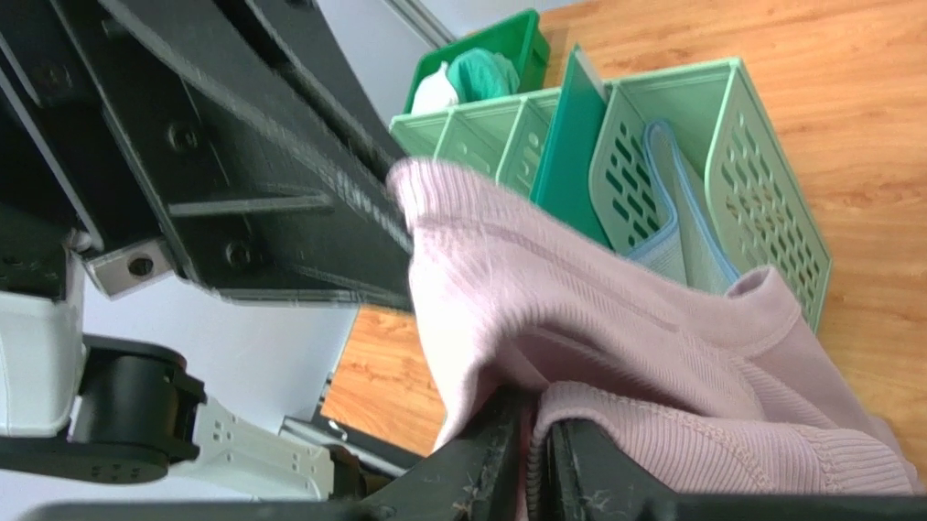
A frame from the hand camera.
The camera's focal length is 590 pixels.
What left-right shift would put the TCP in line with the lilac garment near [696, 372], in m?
right: 0.039 m
